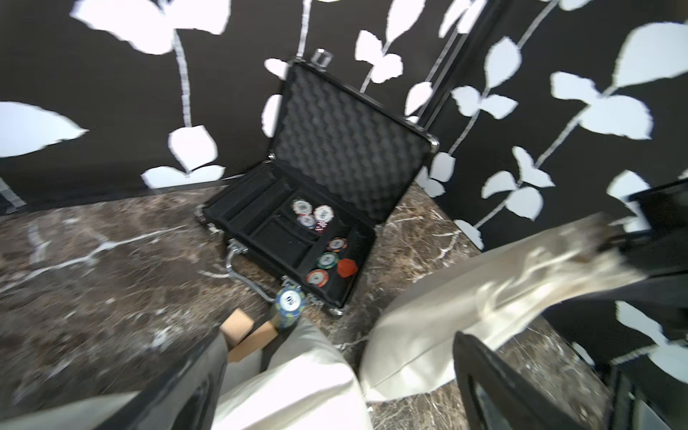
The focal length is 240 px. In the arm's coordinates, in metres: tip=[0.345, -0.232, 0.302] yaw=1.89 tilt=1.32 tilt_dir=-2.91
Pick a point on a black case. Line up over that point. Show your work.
Black case: pixel (347, 154)
Spot straight below the gripper: (273, 423)
Gap right in the picture ≈ 0.067 m
Gap up in the picture ≈ 0.393 m
Picture right, in the arm's axes = (cos(yaw), sin(yaw)) = (cos(1.89), sin(1.89)) = (-0.314, 0.949)
Picture up, in the arm's axes = (-sin(yaw), cos(yaw)) = (-0.949, -0.314)
Move = gap right × picture right + gap up × picture up = 0.067 × (-0.314, 0.949) + 0.393 × (-0.949, -0.314) = (-0.394, -0.060) m
Goal = tip + move = (0.345, -0.232) + (-0.394, -0.060) = (-0.049, -0.292) m
Distance to move = √((-0.394)² + (-0.060)²) = 0.399 m
Lined up before moving (within 0.02 m)? 0.399 ≥ 0.02, so no
